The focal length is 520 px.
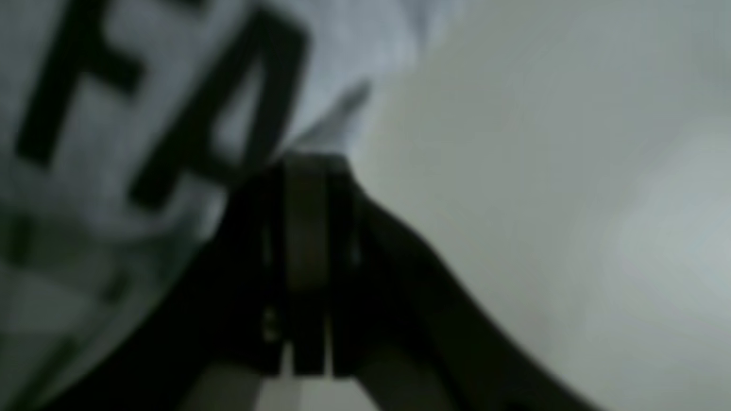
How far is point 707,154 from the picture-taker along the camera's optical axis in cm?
12.3

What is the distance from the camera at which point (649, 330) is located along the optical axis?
12.5 cm

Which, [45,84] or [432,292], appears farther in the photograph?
[45,84]

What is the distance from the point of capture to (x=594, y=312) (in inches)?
4.88

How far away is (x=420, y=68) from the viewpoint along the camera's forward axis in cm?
12.0

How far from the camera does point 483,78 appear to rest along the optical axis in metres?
0.120

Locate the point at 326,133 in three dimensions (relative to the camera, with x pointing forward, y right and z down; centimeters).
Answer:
(12.1, -0.9, -1.6)

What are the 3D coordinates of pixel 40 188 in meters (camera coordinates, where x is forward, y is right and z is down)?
(0.122, -0.081, -0.004)

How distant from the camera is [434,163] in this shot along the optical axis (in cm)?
12.0

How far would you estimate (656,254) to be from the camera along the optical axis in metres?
0.124

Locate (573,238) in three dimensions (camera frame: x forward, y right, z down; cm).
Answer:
(12.3, 4.7, 0.8)

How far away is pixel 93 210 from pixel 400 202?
0.075 meters

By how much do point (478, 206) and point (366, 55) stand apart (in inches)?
1.68

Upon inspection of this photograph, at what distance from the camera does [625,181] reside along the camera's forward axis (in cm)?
12.2

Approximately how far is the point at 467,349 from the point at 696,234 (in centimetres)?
8.5

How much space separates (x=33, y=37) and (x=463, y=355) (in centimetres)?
12.1

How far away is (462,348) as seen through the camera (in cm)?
6.7

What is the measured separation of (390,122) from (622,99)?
0.169 feet

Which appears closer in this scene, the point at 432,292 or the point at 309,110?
the point at 432,292

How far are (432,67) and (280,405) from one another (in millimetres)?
86

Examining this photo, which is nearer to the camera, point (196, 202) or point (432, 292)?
point (432, 292)
